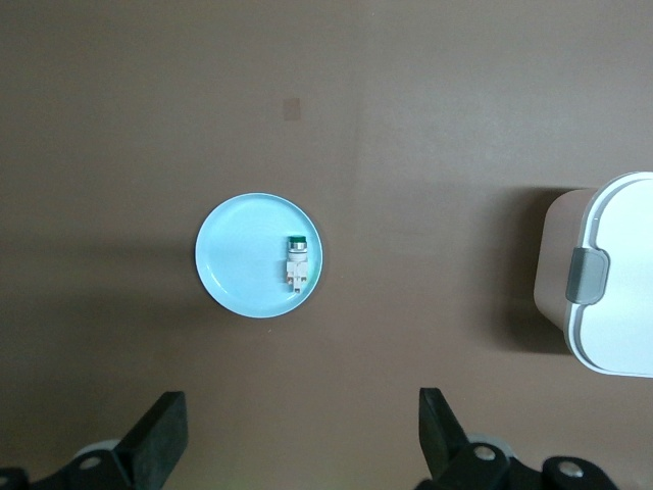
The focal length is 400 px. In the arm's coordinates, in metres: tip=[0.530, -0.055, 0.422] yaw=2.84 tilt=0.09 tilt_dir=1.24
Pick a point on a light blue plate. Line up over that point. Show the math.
Light blue plate: at (241, 247)
Where the gripper would land: (323, 239)
Offset right in the image ≈ -0.122 m
Offset up in the image ≈ -0.009 m
Image right, in the arm's axes = (cos(yaw), sin(yaw)) = (cos(2.84), sin(2.84)) = (-0.955, 0.297)
Image up, in the arm's axes = (-sin(yaw), cos(yaw)) = (-0.297, -0.955)
Move = offset right · image right + offset up · image up = -0.122 · (-0.955, 0.297) + (-0.009) · (-0.297, -0.955) = (0.119, -0.028) m
Goal = tip + move = (0.530, -0.055) + (0.119, -0.028) = (0.649, -0.083) m
Distance to move = √(0.119² + (-0.028)²) = 0.122 m
Already lined up (within 0.02 m)? 0.122 ≥ 0.02, so no
